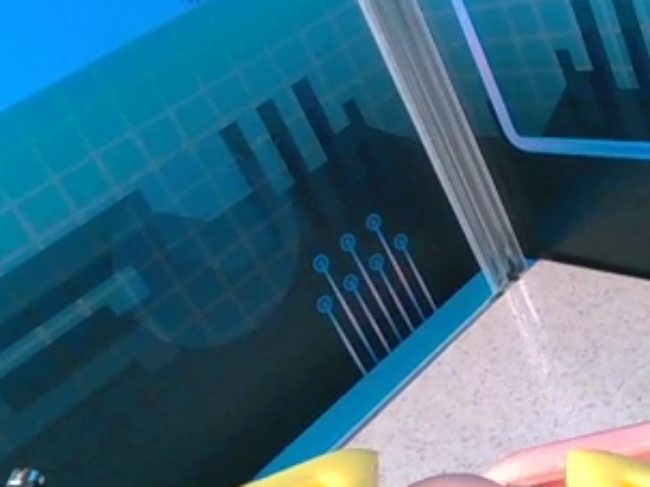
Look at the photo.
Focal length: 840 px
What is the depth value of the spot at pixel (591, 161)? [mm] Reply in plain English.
From the viewpoint of this photo, the spot at pixel (591, 161) is 779 millimetres away.
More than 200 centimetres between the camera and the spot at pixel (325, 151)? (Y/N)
N.
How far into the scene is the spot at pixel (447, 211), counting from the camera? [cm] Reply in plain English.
The spot at pixel (447, 211) sits 94.4 centimetres from the camera.
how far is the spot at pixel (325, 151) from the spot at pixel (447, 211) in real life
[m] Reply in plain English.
Measured point to point, the spot at pixel (447, 211) and the spot at pixel (325, 151) are 0.175 metres apart.
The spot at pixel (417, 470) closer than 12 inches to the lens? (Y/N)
N.
